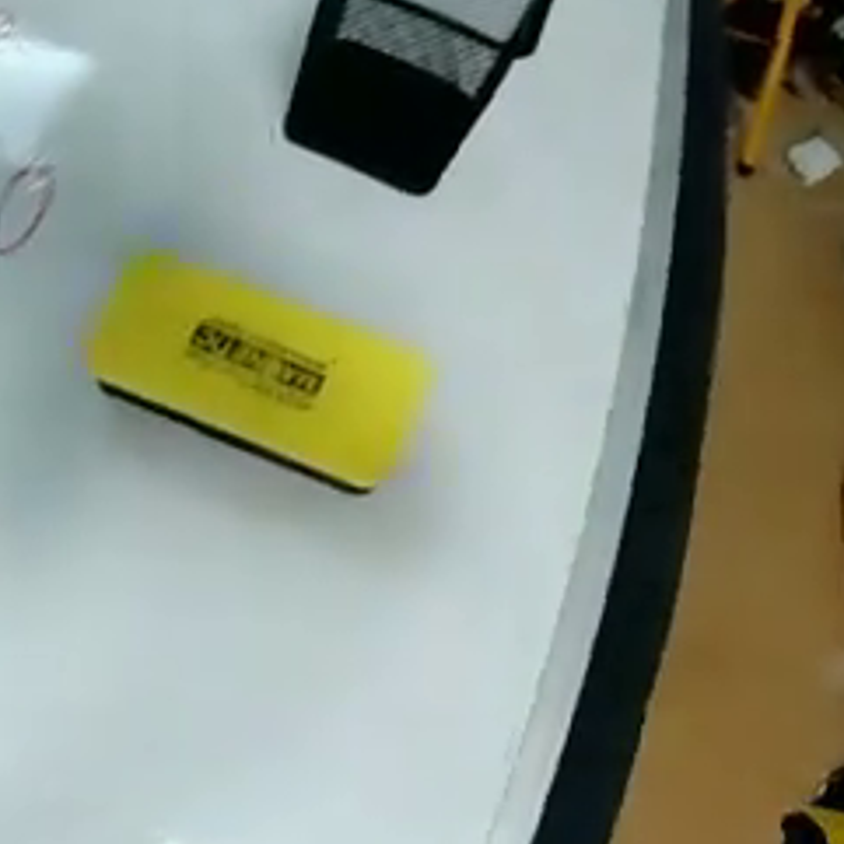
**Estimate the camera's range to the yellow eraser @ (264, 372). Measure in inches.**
About 9.4in.

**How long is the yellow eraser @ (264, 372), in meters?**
About 0.113m.

